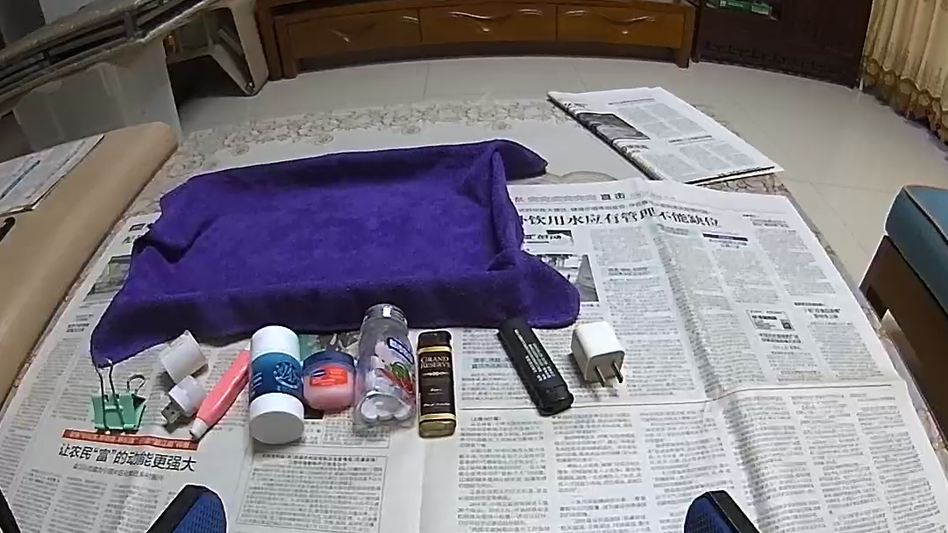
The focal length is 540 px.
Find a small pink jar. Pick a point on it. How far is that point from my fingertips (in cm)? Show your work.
Where the fingertips would meet: pixel (460, 487), depth ≈ 12.9 cm
Small pink jar: pixel (328, 380), depth ≈ 34.2 cm
Forward = object depth − fingertip depth = 34.2 − 12.9 = 21.3 cm
Right of the fingertips ≈ -8.3 cm
Down from the fingertips ≈ -0.9 cm
Straight-line distance = √(forward² + right² + down²) = √(21.3² + (-8.3)² + (-0.9)²) = 22.9 cm
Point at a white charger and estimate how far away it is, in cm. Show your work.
Pixel: (597, 354)
Opposite edges: (597, 321), (597, 384)
Apparent size = 384 − 321 = 63 px
Physical size ≈ 4.2 cm
Distance from the camera = focal length × physical size ÷ apparent size = 540 × 4.2 ÷ 63 = 36.0 cm
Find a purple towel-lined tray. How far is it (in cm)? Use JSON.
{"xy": [332, 245], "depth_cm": 46.7}
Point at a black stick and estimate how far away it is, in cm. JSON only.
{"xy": [536, 365], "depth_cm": 35.2}
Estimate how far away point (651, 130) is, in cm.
61.3
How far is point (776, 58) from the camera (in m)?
1.996
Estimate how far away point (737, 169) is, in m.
0.541
